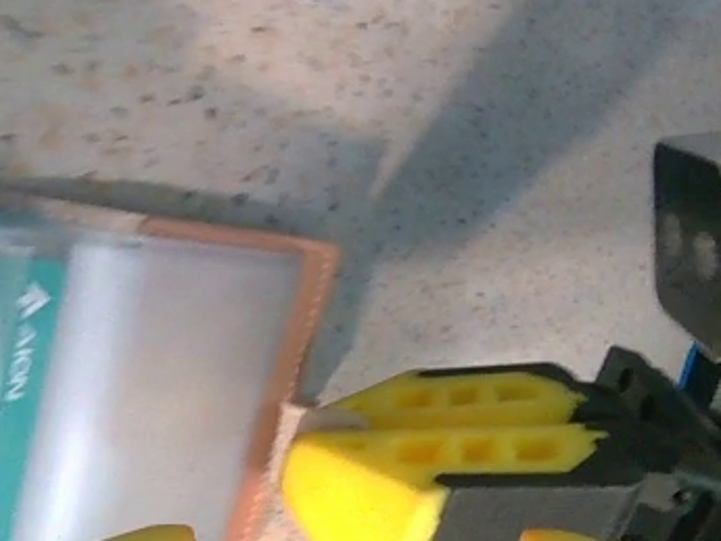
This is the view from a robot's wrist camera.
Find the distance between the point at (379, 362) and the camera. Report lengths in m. 0.238 m
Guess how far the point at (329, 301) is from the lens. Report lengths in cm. 20.7 cm
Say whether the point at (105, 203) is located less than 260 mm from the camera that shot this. yes
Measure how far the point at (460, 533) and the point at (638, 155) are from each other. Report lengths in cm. 25.8 cm
